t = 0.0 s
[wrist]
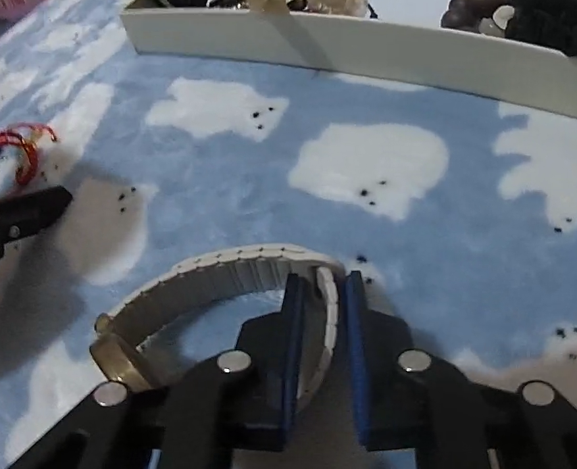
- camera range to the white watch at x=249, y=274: 13 centimeters.
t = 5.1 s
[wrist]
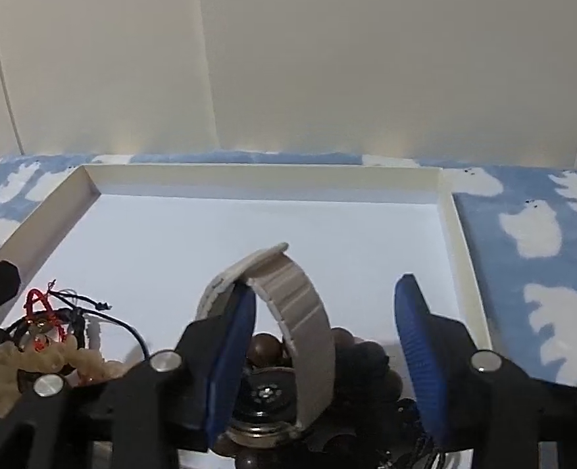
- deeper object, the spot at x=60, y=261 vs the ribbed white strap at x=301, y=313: The spot at x=60, y=261.
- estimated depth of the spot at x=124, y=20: 35 centimeters.
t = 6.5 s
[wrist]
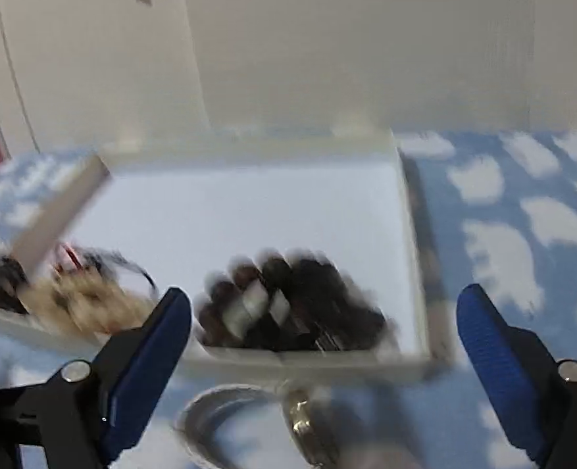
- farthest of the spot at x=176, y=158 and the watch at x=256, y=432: The spot at x=176, y=158.
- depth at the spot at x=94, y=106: 49 centimeters.
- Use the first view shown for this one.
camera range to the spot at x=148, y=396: 8 centimeters.
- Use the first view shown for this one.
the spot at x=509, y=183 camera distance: 14 centimeters.
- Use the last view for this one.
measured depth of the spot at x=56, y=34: 43 centimeters.
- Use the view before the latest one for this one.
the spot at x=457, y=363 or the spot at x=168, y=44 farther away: The spot at x=168, y=44.
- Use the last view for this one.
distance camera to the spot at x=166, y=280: 29 centimeters.
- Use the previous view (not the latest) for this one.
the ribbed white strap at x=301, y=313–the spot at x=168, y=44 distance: 35 centimeters.
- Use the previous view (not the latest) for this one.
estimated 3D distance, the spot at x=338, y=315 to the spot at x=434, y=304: 6 centimeters.
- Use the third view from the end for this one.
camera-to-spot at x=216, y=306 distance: 14 centimeters.
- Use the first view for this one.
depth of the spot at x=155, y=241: 15 centimeters.
